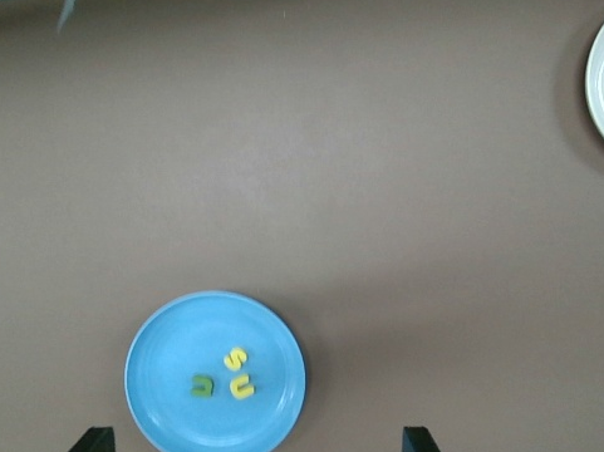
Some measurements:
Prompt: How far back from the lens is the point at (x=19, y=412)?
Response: 54.2 cm from the camera.

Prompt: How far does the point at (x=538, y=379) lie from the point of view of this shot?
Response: The depth is 55.6 cm.

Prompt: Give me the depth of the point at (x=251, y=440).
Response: About 53.5 cm.

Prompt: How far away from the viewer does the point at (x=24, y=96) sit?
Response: It's about 53.9 cm away.

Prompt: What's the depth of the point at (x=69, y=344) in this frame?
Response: The camera is 54.3 cm from the point at (x=69, y=344).

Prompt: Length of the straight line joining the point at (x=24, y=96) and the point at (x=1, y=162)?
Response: I get 7.8 cm.

